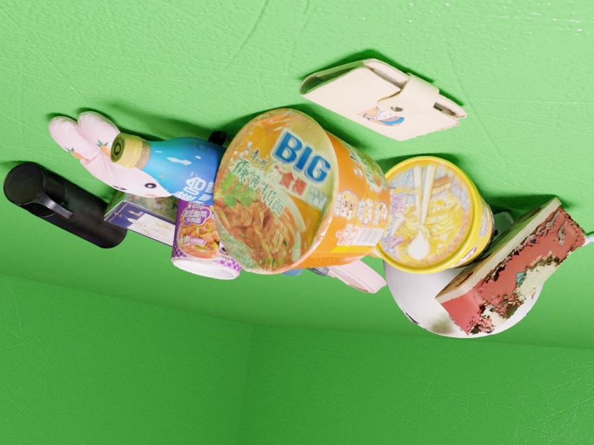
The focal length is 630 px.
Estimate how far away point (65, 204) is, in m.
0.916
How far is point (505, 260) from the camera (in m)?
0.678
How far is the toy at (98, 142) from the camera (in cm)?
70.1
